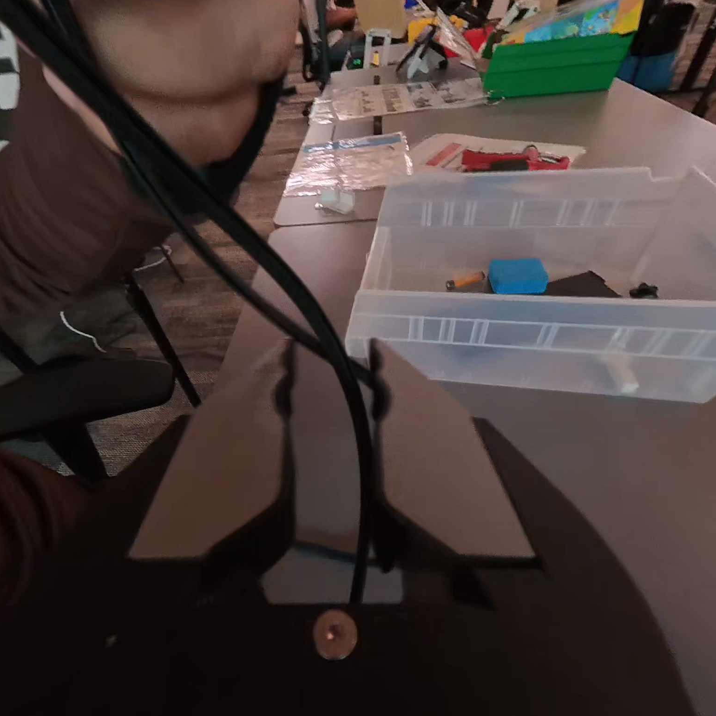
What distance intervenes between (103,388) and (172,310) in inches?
57.27

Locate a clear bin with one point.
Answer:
(562,341)

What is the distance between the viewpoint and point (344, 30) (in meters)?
3.574

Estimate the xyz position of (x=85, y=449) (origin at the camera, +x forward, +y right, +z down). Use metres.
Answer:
(0.513, -0.397, 0.134)

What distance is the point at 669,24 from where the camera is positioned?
3348 mm

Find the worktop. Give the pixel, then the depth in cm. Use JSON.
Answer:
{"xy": [611, 510], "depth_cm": 25.4}

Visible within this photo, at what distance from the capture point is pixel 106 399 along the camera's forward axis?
16.91 inches

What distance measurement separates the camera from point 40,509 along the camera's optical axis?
0.989 ft

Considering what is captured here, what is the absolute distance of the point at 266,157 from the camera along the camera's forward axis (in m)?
3.263

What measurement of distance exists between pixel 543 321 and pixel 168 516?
26.7 cm

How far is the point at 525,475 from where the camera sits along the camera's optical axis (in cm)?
8.0

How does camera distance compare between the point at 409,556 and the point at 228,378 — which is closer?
the point at 409,556

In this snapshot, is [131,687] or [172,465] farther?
[172,465]

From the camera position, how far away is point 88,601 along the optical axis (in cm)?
5.2

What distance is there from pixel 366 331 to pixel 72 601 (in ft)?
0.862

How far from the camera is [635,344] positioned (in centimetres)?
27.4

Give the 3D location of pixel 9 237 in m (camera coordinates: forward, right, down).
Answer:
(0.239, -0.233, -0.080)

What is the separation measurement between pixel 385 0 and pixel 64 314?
6.128 ft

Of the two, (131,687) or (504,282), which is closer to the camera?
(131,687)
